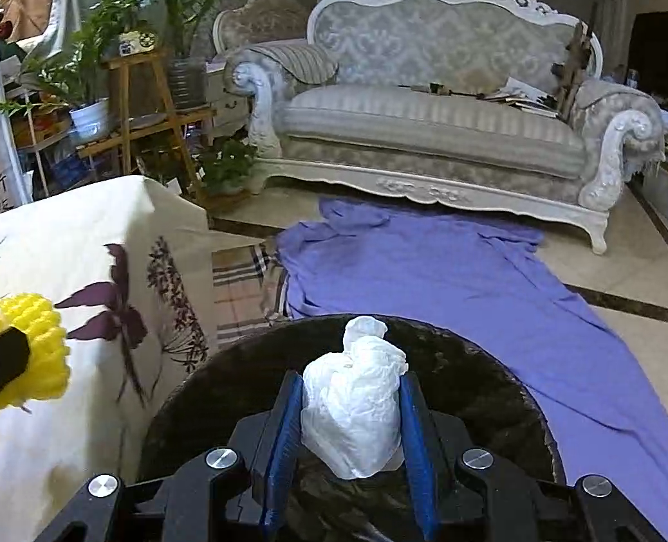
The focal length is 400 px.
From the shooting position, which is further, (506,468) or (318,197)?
(318,197)

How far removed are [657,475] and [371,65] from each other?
7.049 feet

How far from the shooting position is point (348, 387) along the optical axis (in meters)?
0.108

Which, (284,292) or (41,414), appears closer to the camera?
(41,414)

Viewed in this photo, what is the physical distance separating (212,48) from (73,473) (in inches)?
134.40

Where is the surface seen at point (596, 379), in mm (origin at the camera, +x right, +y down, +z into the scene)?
(716, 291, 887)

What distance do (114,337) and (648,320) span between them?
151.5 centimetres

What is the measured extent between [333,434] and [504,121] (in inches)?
60.10

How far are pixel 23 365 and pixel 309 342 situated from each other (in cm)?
23.8

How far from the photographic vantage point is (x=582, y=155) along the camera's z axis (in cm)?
125.2

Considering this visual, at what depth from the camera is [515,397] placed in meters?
0.255

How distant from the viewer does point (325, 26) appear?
199.8 cm

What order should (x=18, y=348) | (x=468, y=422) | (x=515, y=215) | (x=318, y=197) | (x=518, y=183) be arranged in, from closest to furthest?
(x=18, y=348) → (x=468, y=422) → (x=518, y=183) → (x=515, y=215) → (x=318, y=197)

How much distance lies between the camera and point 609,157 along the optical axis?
1.216m

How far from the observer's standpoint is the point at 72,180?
1398 millimetres

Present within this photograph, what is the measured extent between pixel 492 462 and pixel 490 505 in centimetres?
1.4

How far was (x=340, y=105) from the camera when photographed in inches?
60.25

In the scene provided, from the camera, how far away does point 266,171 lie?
70.47 inches

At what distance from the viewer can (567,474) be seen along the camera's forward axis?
676 millimetres

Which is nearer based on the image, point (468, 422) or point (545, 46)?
point (468, 422)

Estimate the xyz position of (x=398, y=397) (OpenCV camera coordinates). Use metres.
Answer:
(0.018, 0.036, 0.109)

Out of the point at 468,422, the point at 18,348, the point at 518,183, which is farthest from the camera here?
the point at 518,183

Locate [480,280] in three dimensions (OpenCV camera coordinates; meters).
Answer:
(0.485, 0.028, 1.259)
